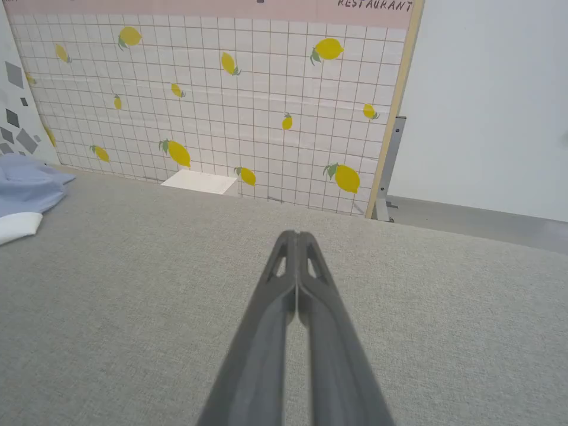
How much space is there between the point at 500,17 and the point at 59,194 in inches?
43.75

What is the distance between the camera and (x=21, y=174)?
406 millimetres

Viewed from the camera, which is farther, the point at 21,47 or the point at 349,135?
the point at 21,47

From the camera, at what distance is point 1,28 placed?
0.933 metres

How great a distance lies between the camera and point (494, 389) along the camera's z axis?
22.6cm

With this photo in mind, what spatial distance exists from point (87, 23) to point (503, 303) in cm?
121.2

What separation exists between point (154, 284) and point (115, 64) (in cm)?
91.7

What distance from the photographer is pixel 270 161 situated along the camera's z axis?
0.957 meters

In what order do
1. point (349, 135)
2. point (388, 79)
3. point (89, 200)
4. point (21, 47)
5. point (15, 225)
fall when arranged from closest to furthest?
1. point (15, 225)
2. point (89, 200)
3. point (388, 79)
4. point (349, 135)
5. point (21, 47)

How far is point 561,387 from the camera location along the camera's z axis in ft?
0.764

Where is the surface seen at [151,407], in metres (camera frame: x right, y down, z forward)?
(-0.093, 0.138, 0.203)

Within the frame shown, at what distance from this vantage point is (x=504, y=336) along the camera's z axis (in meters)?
0.269

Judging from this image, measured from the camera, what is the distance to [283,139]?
0.906m

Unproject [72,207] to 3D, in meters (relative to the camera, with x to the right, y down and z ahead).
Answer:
(-0.304, -0.007, 0.415)

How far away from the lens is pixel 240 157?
0.975m

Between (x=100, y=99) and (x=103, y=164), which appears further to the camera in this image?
(x=103, y=164)

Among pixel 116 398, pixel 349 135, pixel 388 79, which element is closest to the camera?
pixel 116 398

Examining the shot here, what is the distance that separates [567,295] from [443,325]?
0.189m

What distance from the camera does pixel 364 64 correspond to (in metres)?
0.748

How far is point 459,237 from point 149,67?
0.953 metres

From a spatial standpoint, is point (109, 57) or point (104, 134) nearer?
point (109, 57)

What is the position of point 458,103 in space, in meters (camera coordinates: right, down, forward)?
(0.548, -0.345, 0.897)

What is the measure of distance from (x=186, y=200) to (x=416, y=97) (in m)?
0.820
